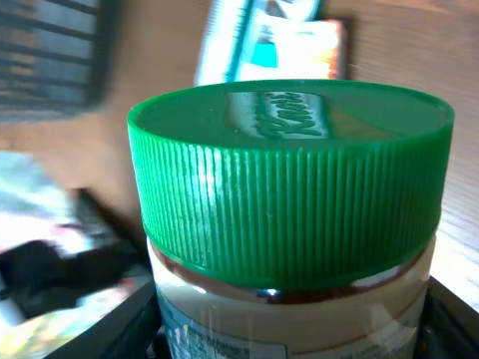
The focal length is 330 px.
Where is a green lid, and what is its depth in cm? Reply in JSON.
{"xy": [289, 166], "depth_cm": 5.0}
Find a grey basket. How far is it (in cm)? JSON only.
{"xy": [41, 40], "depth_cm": 42.2}
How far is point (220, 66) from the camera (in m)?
0.352
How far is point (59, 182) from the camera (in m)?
0.684
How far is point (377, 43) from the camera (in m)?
0.267
